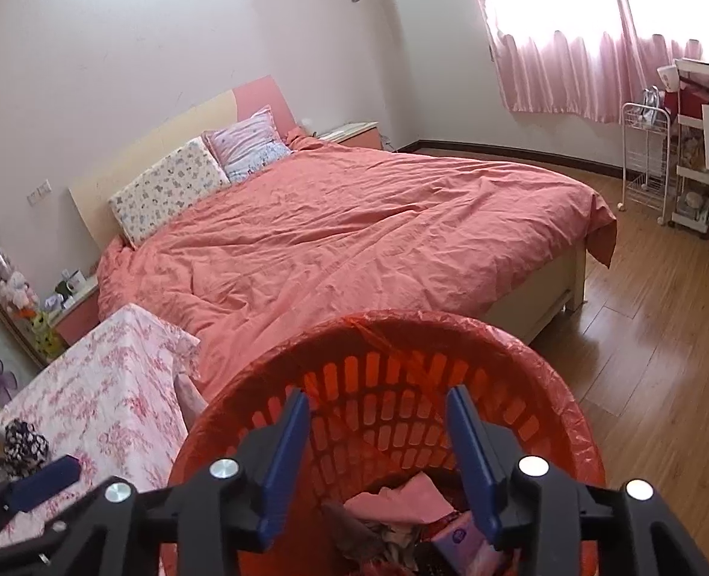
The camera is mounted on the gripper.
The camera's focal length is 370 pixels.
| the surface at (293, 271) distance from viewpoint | 37.4 in |
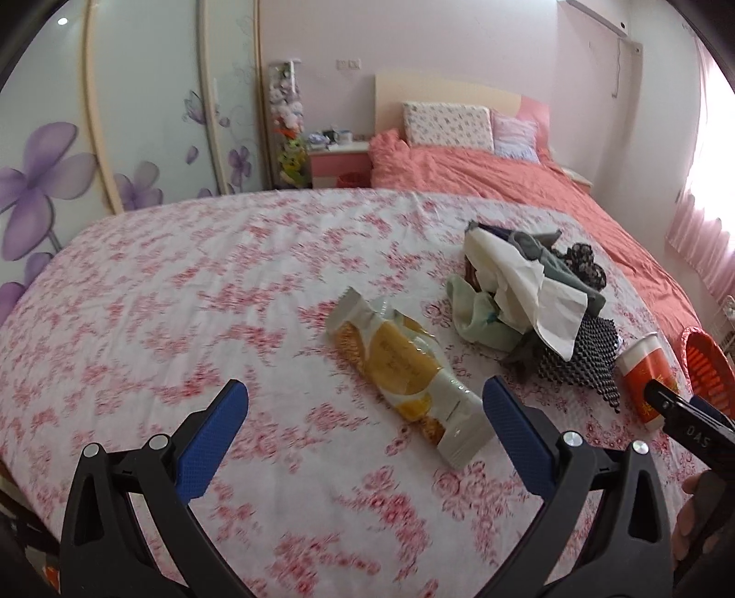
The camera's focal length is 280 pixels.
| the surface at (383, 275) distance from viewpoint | 11.3 in |
